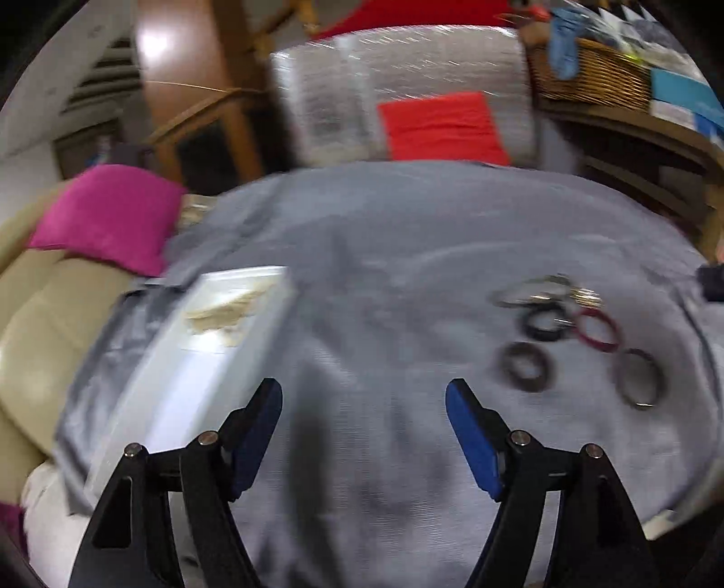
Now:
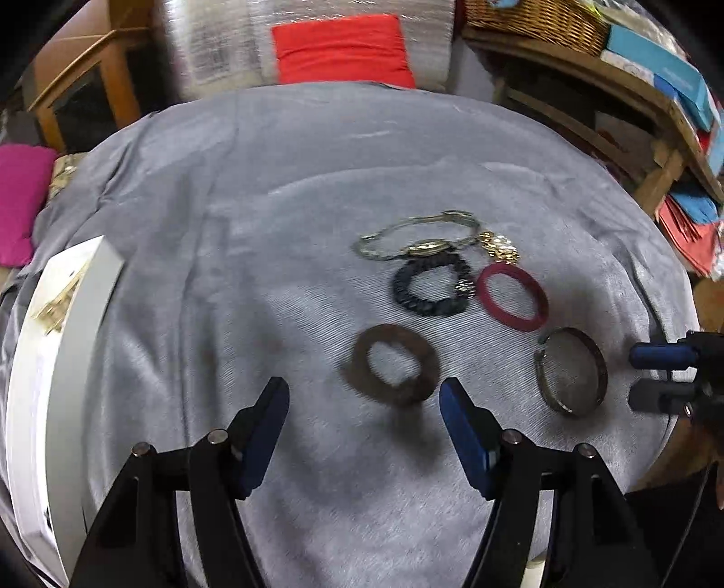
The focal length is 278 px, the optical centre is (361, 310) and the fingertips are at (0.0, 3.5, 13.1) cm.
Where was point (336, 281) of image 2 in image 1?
[480, 318]
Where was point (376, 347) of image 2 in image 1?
[513, 358]
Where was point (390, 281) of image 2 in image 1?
[517, 319]
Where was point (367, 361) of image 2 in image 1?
[509, 367]
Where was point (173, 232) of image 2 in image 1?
[340, 277]
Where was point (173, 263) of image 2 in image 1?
[346, 298]
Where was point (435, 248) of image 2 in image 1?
[545, 299]
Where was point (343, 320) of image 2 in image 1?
[489, 342]
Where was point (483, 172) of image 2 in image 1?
[573, 243]
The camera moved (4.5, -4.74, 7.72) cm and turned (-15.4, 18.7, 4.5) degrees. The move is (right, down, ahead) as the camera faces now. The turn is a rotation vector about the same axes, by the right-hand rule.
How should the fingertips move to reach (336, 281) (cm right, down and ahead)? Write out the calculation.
Match in image 1: (480, 318)
Lens distortion: too large to triangulate
Depth by eye ≈ 18.4 cm
Right of the camera = (x - centre x) × depth / focal length = (336 - 361) × 18.4 / 278 = -1.7 cm
Down from the camera = (y - centre y) × depth / focal length = (281 - 310) × 18.4 / 278 = -1.9 cm
From the fingertips = (right, down, depth) - fingertips = (-1.7, -1.9, 18.4) - (0.0, 3.5, 13.1) = (-1.7, -5.4, 5.3) cm
Between the fingers? no
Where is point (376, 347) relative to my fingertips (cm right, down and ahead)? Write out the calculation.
Match in image 1: (513, 358)
Lens distortion: too large to triangulate
Depth by eye ≈ 15.5 cm
Right of the camera = (x - centre x) × depth / focal length = (376 - 361) × 15.5 / 278 = 0.8 cm
Down from the camera = (y - centre y) × depth / focal length = (347 - 310) × 15.5 / 278 = 2.1 cm
From the fingertips = (right, down, depth) - fingertips = (0.8, 2.1, 15.5) - (0.0, 3.5, 13.1) = (0.8, -1.4, 2.4) cm
Between the fingers? no
